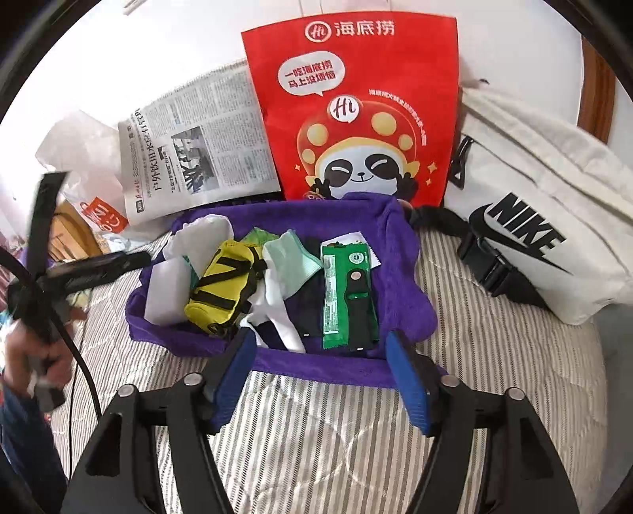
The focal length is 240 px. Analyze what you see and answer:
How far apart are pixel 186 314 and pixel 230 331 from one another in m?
0.05

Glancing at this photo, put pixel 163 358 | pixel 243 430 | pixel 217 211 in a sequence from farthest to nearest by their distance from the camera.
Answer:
pixel 217 211
pixel 163 358
pixel 243 430

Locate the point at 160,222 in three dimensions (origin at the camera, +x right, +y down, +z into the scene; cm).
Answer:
(-30.7, -8.9, 38.3)

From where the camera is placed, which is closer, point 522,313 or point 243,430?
point 243,430

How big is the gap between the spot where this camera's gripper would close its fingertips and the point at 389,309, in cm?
10.7

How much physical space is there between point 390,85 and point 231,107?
0.19 metres

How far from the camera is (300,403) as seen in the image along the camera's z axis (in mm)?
202

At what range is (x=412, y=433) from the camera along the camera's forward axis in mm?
166

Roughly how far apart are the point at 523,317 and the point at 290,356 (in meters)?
0.26

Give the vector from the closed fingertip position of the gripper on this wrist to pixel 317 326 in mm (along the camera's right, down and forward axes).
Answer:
(-5, 22, 112)

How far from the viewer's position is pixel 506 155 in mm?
187

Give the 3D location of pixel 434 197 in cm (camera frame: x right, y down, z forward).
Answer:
(15.1, -9.6, 29.2)

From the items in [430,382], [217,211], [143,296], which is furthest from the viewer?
[217,211]

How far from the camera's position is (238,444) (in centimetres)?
17.9

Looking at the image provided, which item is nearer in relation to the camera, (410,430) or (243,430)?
(410,430)

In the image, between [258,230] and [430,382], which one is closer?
[430,382]

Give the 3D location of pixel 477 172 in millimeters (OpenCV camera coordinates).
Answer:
(179, -111, 222)

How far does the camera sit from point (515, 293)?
21.6 cm

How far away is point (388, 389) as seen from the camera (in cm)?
19.5

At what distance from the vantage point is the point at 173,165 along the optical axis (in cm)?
30.8

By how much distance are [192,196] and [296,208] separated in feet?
0.59

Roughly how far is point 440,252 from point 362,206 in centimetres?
11.6

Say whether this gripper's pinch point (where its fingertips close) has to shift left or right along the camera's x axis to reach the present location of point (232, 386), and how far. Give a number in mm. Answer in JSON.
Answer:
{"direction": "left", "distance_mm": 34}

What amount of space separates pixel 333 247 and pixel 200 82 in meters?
0.28

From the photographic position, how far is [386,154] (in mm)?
259

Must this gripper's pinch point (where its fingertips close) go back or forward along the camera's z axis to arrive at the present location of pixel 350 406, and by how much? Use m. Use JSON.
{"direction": "forward", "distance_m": 0.062}

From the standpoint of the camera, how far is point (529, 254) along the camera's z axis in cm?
19.5
